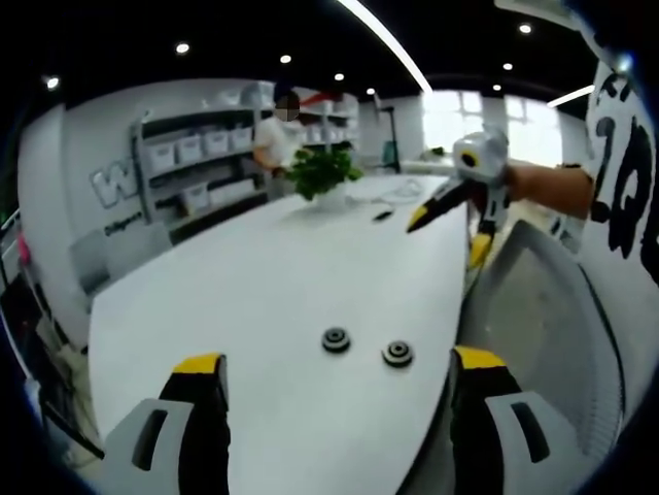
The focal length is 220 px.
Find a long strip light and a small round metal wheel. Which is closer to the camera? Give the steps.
Long strip light: at (419, 76), depth ~ 314.0 cm
Small round metal wheel: at (335, 339), depth ~ 31.3 cm
Comparison: 31.3 < 314.0
Closer to the camera: small round metal wheel
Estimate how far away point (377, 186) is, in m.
1.503
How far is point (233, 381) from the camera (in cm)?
26.8
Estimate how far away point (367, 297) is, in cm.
42.6
